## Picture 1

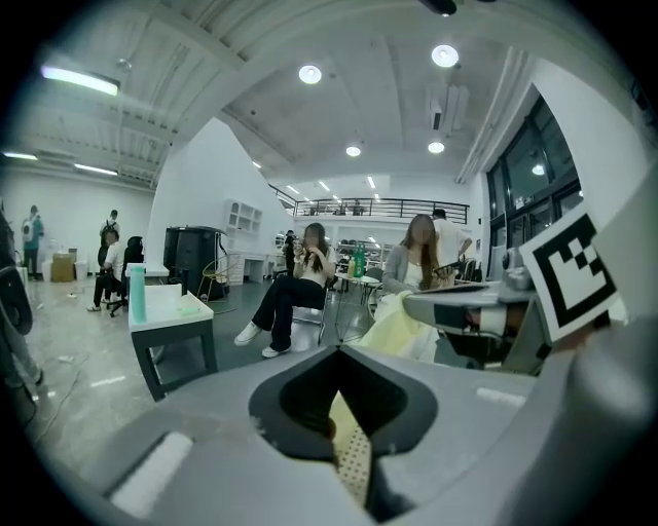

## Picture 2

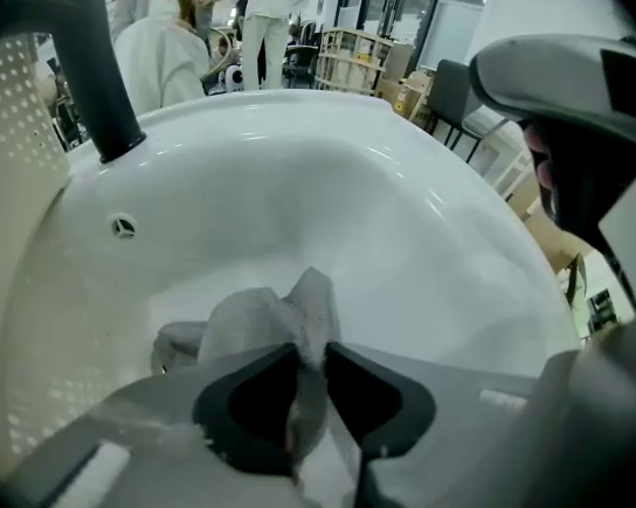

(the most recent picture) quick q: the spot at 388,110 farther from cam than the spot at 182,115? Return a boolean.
true
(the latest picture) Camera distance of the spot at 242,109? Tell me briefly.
Its depth is about 0.5 ft.
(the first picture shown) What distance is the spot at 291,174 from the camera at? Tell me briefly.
The depth is 19.8 ft.
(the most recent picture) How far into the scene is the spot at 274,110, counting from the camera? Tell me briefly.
Looks like 0.5 ft.
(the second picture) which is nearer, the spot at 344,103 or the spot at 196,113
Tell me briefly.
The spot at 196,113, it seems.
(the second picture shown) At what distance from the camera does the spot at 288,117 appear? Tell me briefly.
Its depth is about 0.5 ft.
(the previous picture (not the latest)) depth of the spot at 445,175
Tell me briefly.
14.6 ft or so.
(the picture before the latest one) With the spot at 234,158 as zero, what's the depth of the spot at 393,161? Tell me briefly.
by 7.0 ft
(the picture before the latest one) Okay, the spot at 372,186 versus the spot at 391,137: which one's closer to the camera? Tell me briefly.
That would be the spot at 391,137.
